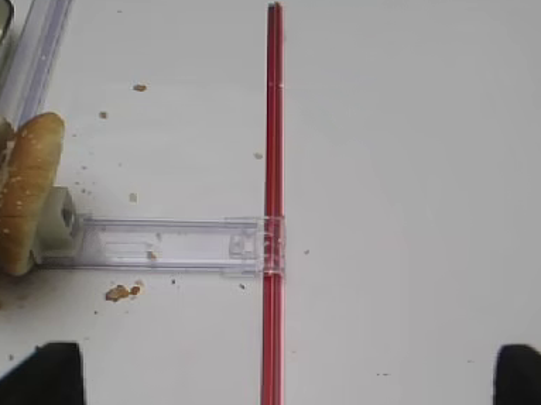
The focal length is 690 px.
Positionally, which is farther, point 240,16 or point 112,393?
point 240,16

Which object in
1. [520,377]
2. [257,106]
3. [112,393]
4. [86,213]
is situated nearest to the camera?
[520,377]

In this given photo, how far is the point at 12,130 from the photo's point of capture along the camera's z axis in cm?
36.3

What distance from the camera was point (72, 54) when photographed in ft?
1.64

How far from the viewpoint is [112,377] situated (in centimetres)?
36.2

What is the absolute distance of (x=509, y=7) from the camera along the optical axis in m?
0.54

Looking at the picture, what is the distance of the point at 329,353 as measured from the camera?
369mm

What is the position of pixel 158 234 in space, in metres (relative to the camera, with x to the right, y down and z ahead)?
(-0.066, 0.019, 0.410)

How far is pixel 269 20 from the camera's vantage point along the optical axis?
52.4 cm

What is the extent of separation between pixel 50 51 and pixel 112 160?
11.3 cm

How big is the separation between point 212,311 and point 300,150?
0.415 ft

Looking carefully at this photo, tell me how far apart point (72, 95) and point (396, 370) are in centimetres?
28.2

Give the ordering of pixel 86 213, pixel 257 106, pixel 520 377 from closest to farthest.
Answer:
1. pixel 520 377
2. pixel 86 213
3. pixel 257 106

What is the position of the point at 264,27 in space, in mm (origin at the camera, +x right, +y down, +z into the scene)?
(-4, -132, 519)

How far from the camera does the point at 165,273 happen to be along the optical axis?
0.40 metres

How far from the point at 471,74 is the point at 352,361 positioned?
24.0cm

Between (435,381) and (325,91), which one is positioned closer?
(435,381)

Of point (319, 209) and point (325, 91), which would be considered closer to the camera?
point (319, 209)

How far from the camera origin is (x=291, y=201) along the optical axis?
42.6cm

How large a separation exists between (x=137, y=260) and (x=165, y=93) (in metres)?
0.13

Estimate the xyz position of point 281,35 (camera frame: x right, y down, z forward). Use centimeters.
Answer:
(0.8, -12.4, 51.4)

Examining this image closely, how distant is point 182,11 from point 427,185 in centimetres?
23.3

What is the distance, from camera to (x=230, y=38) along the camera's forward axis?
51.1 centimetres
